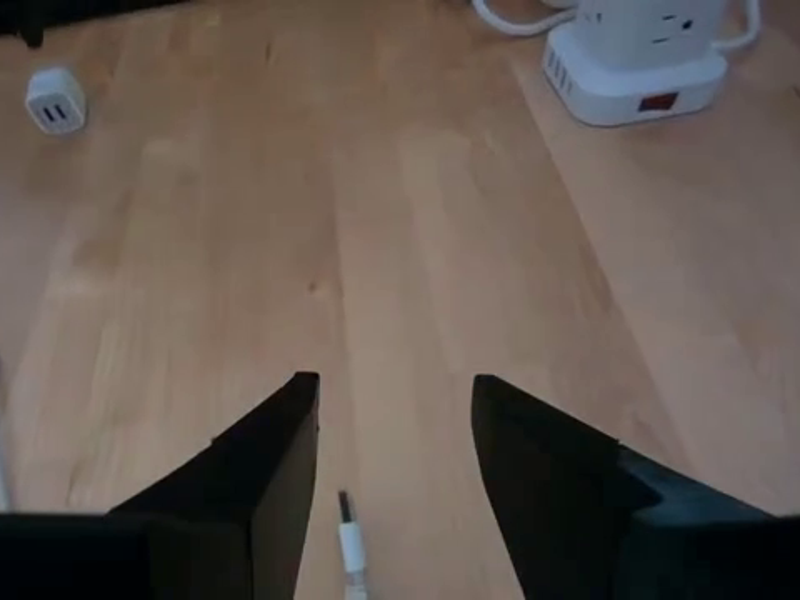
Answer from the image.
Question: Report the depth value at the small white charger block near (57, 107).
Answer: I'd say 38.1 centimetres.

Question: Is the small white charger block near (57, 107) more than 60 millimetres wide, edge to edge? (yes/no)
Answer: no

